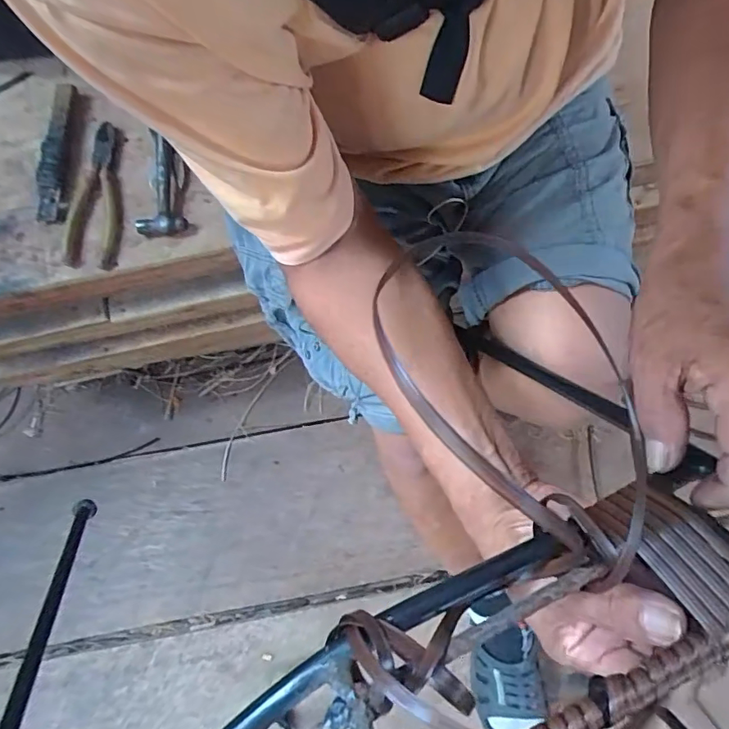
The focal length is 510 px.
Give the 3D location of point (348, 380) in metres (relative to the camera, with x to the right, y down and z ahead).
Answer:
(-0.016, 0.016, 0.529)

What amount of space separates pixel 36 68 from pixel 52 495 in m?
0.610

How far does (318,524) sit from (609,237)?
1.929ft

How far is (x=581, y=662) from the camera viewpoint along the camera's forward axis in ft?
0.836

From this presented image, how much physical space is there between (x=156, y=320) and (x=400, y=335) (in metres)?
0.436

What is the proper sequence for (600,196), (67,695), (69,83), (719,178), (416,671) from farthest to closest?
(67,695) > (69,83) > (600,196) > (719,178) > (416,671)

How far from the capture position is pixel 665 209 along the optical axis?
290 mm

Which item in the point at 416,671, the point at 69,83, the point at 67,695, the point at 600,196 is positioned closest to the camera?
the point at 416,671

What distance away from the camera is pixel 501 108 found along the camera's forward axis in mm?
368

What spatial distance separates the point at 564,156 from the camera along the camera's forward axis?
42.4 cm

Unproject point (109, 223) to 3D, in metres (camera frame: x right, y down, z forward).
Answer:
(-0.286, -0.159, 0.578)

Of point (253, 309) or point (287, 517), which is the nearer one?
point (253, 309)

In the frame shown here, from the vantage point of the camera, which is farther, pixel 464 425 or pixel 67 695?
pixel 67 695

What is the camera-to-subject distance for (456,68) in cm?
34.1

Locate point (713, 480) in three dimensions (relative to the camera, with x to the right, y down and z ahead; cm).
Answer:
(16.5, 5.5, 24.2)

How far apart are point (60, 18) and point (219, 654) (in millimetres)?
801

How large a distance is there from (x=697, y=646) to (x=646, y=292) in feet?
0.552

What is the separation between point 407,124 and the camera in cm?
36.5

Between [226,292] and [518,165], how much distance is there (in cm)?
38.1

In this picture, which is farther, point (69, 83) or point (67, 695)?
point (67, 695)

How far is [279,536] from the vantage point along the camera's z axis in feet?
2.577

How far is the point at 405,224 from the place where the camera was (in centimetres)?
48.1

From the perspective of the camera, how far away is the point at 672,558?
9.16 inches
